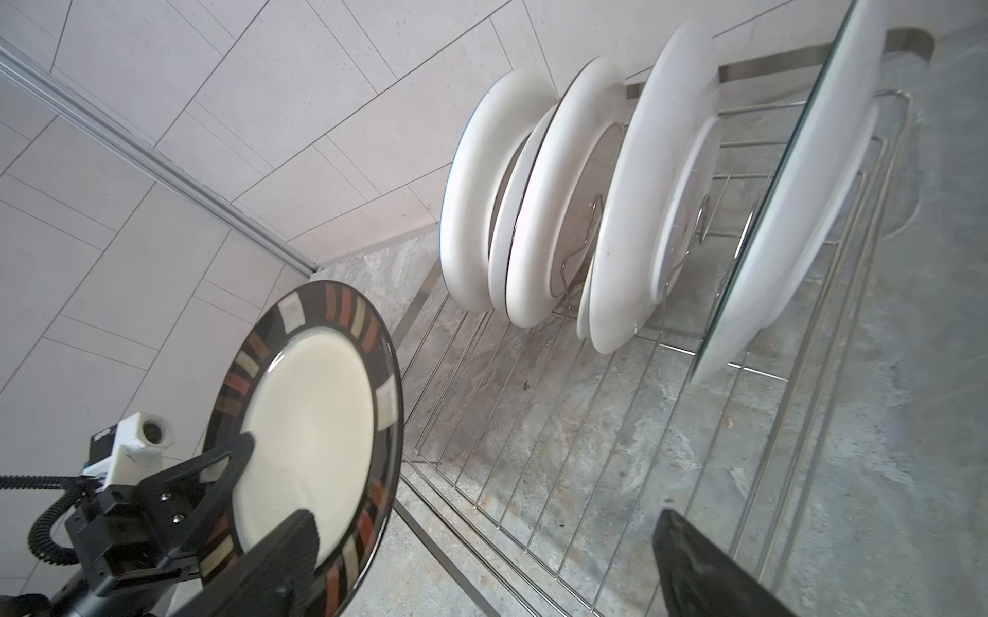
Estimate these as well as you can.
In the image from the wrist camera, what shift lines the gripper up on the plate at <516, 101> (mm)? No need to be exact. Say it as you would aloud.
right: thirty-five millimetres, up: one hundred sixteen millimetres

How far in the gripper's pointing direction does the plate at <516, 101> lie beyond the fingertips (mm)? No need to be exact. Say it as you would aloud.
two hundred forty-eight millimetres

